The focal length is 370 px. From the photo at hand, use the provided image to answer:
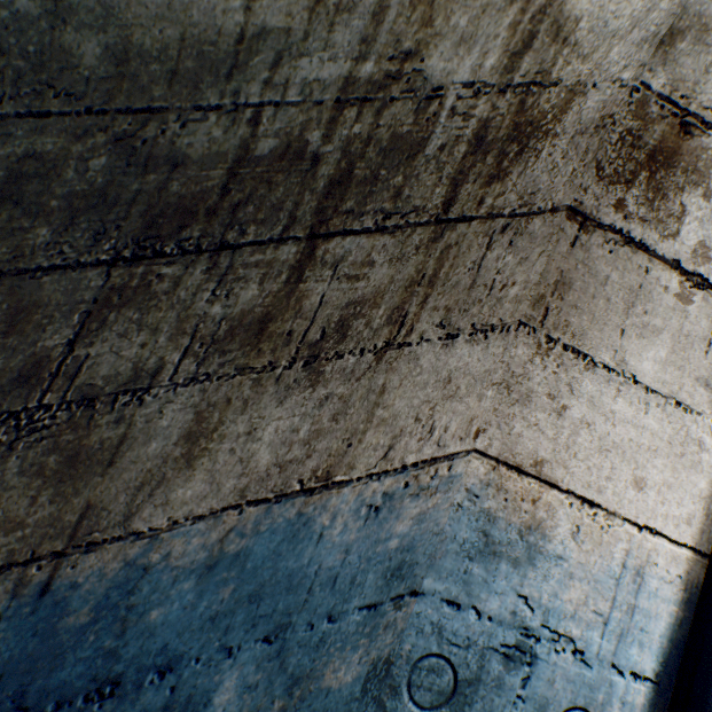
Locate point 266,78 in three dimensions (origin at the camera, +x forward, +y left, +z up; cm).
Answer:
(74, 18, 55)

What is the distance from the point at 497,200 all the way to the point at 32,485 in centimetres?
117

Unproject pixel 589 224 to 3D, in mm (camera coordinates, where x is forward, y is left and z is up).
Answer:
(951, -606, 341)

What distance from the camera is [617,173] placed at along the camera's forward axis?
0.95 metres

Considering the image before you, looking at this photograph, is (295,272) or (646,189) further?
(646,189)

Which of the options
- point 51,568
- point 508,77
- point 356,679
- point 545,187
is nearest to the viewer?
point 51,568

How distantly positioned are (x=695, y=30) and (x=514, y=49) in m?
0.46

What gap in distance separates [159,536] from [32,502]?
9.6 inches

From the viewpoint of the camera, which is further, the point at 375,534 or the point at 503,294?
the point at 503,294

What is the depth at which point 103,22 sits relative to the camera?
645 millimetres

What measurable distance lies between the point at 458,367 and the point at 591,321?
1.27 feet

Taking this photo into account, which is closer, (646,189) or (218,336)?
(218,336)

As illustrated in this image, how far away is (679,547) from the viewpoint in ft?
3.02

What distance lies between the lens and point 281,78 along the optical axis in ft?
2.43

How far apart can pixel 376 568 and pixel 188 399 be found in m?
0.54

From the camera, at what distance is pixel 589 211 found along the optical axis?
95 centimetres

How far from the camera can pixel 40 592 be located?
2.27 feet

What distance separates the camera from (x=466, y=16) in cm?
77

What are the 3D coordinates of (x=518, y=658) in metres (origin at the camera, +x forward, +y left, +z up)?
(0.83, -0.37, -0.69)

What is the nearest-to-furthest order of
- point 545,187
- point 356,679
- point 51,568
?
point 51,568 → point 356,679 → point 545,187

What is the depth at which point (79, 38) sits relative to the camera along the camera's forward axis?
2.13ft

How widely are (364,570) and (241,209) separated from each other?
82 cm

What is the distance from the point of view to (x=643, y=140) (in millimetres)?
941
